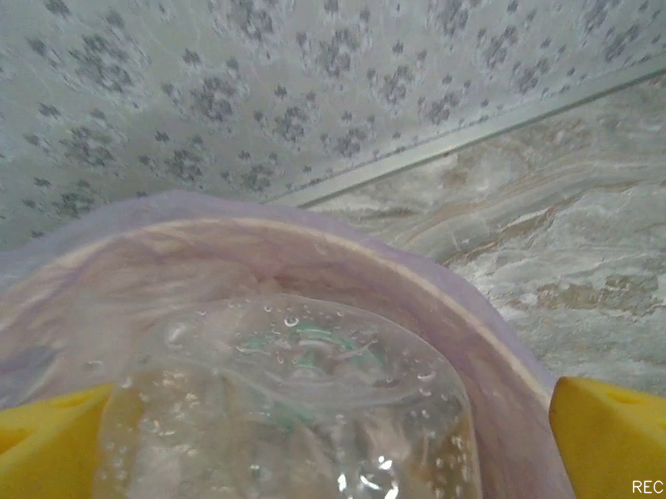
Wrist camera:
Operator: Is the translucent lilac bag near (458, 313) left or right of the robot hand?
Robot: Right!
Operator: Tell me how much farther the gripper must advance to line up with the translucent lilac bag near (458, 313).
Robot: 4.0 centimetres.
